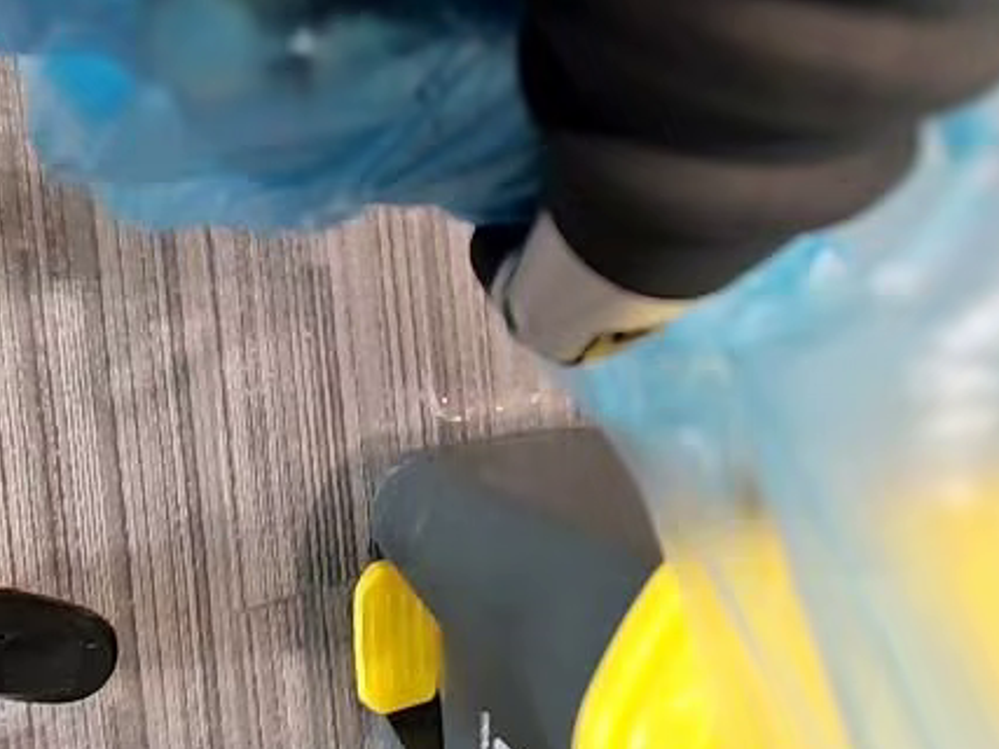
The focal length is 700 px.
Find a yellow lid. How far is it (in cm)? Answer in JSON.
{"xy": [396, 633], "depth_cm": 58.9}
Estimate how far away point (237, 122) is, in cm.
8.9
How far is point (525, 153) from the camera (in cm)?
9.3
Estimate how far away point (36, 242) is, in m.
0.550
